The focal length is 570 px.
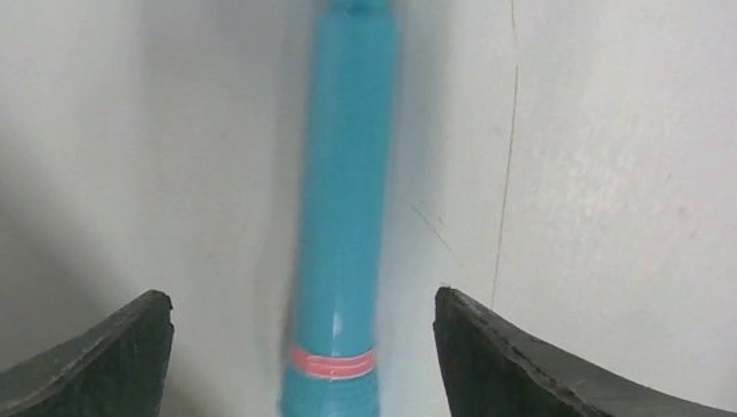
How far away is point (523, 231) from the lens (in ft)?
0.815

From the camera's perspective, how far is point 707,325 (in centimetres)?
24.7

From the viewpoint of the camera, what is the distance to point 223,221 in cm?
26.7

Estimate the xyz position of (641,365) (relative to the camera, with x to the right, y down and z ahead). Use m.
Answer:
(0.116, 0.067, 0.255)

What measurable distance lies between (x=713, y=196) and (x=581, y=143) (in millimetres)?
53

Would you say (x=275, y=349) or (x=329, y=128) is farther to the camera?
(x=275, y=349)

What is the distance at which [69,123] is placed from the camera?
26.7 centimetres

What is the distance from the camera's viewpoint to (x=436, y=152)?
0.246m

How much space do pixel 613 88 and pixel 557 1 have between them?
0.128 feet

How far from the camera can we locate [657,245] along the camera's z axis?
0.242m

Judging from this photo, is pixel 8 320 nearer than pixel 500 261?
No

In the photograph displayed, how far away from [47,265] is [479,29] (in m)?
0.243

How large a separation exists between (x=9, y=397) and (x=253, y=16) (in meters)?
0.201

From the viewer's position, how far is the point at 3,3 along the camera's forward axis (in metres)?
0.257

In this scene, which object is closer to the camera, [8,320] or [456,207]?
[456,207]

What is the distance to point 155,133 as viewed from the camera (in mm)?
262

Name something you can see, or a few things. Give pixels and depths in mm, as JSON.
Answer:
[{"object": "turquoise plastic stick microphone", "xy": [347, 208], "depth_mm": 225}]

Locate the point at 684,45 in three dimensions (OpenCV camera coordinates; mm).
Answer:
(114, -59, 224)
